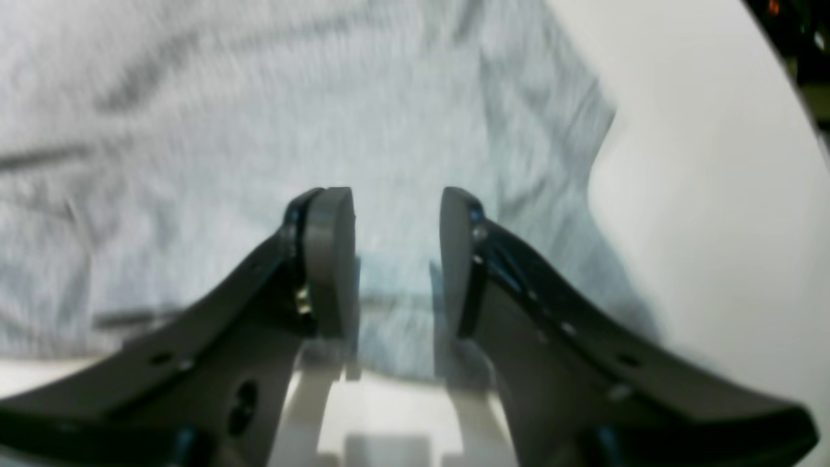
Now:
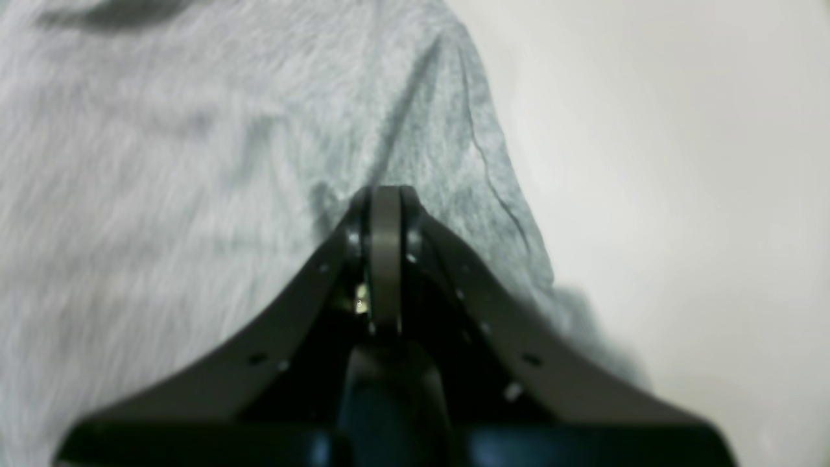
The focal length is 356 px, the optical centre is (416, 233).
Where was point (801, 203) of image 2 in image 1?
[540, 149]
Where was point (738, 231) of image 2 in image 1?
[509, 167]
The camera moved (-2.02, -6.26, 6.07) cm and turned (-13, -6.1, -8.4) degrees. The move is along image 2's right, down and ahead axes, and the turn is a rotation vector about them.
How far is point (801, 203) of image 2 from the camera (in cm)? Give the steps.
Same point in image 1: (540, 149)
Lens distortion: too large to triangulate
Depth ≈ 10.0 cm
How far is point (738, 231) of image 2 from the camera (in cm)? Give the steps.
Same point in image 1: (509, 167)
Lens distortion: small
With the camera's turn undone = (509, 167) rotated by (13, 6.1, 8.4) degrees = (575, 94)
Shift in x = 575 - 738 = -163 px
Pixels from centre = 575 - 416 = 159 px
Depth = (focal length · move right - pixels from centre · move ahead) / shift = (356 · (-2.02) - 159 · 6.07) / (-163) = (-719.12 - 965.13) / (-163) = -1684.25 / (-163) = 10.3 cm
